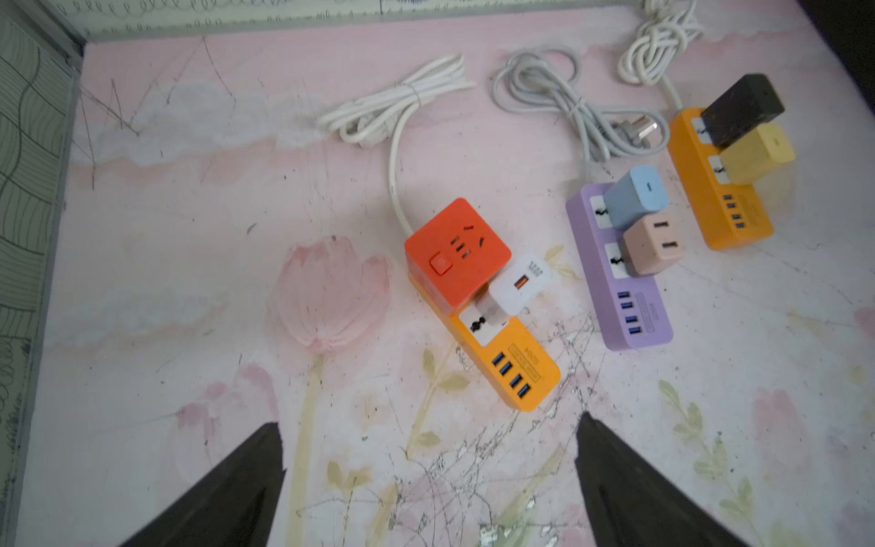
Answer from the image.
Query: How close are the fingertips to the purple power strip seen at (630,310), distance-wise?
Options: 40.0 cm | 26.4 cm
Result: 26.4 cm
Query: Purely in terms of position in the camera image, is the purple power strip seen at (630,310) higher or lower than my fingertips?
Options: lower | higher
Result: higher
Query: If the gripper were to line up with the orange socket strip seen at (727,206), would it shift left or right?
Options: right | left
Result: right
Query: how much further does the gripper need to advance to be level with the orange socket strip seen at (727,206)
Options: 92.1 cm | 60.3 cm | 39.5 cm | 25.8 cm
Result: 25.8 cm
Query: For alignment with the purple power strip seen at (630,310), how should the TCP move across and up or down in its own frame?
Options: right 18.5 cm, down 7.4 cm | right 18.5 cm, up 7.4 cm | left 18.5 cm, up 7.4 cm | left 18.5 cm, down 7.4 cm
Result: right 18.5 cm, down 7.4 cm
